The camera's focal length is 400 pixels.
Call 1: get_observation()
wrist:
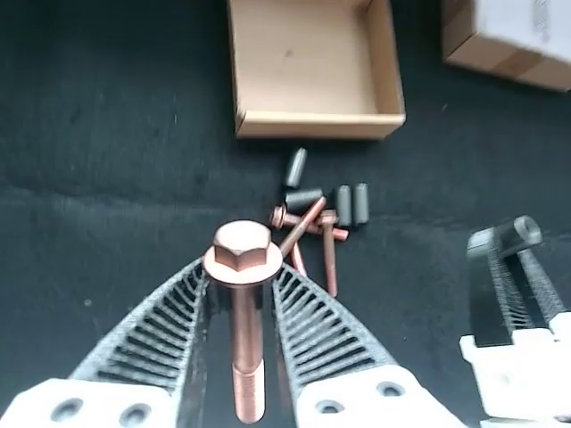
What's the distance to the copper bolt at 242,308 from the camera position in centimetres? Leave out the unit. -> 12
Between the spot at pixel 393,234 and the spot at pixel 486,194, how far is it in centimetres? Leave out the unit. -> 14
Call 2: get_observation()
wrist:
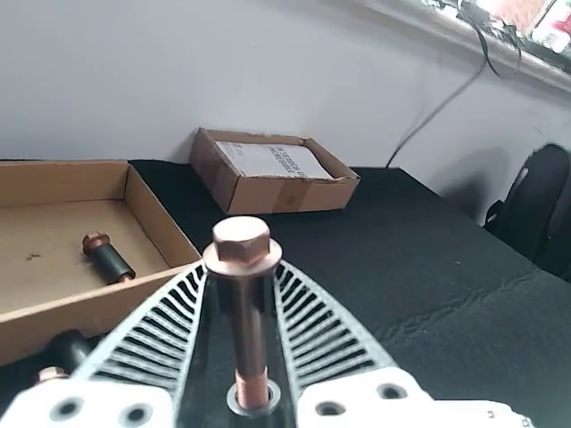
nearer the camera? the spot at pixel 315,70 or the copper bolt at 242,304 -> copper bolt at 242,304
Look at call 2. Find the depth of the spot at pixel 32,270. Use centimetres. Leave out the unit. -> 30
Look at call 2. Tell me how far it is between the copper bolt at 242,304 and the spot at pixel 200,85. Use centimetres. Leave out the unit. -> 40
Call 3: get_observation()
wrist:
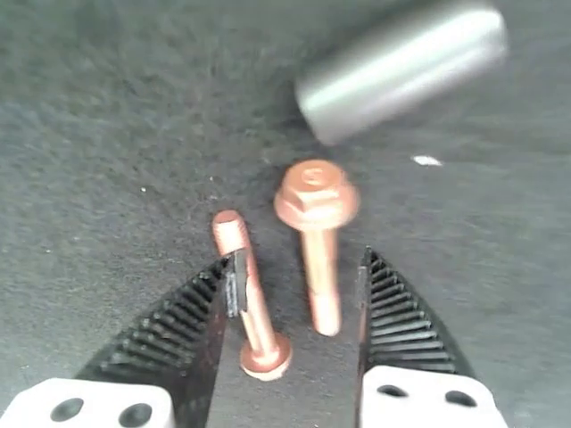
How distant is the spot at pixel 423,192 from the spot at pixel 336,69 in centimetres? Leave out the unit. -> 4
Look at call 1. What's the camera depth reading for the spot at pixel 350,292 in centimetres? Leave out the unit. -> 37
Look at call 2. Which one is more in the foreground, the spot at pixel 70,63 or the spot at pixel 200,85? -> spot at pixel 70,63
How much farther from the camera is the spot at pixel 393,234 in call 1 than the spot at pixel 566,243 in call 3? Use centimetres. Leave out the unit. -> 30
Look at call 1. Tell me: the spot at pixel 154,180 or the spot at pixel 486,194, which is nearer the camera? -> spot at pixel 154,180
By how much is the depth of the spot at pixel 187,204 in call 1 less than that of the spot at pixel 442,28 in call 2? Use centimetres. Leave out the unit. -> 28
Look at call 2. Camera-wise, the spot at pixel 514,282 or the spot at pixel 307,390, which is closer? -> spot at pixel 307,390
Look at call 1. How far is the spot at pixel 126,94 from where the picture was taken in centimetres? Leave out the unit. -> 35
